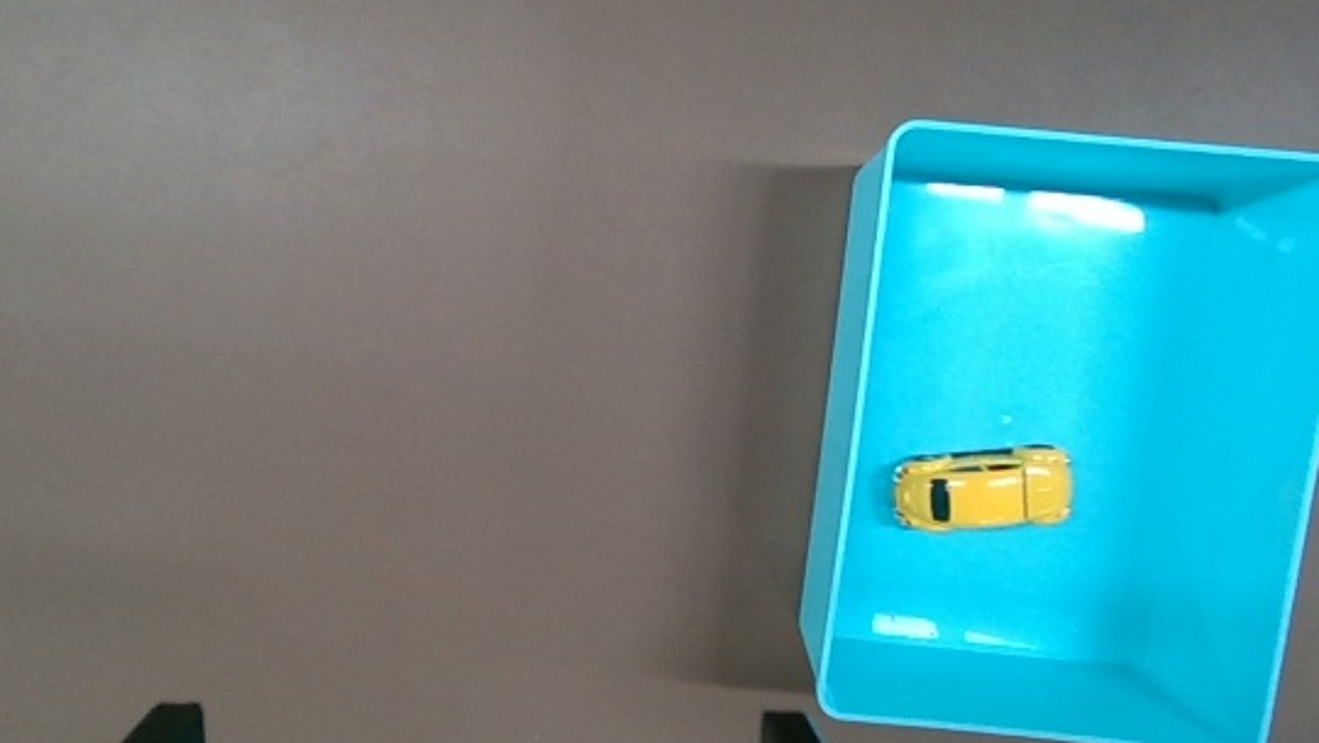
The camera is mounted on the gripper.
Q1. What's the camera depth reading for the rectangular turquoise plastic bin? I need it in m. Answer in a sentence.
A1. Relative to the camera, the rectangular turquoise plastic bin sits at a depth of 0.578 m.

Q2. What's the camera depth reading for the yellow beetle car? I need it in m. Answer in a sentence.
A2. Relative to the camera, the yellow beetle car sits at a depth of 0.552 m.

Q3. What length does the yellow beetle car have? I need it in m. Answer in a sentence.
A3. The estimate for the length of the yellow beetle car is 0.103 m.

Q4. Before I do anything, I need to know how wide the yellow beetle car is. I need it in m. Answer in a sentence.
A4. The breadth of the yellow beetle car is about 0.045 m.

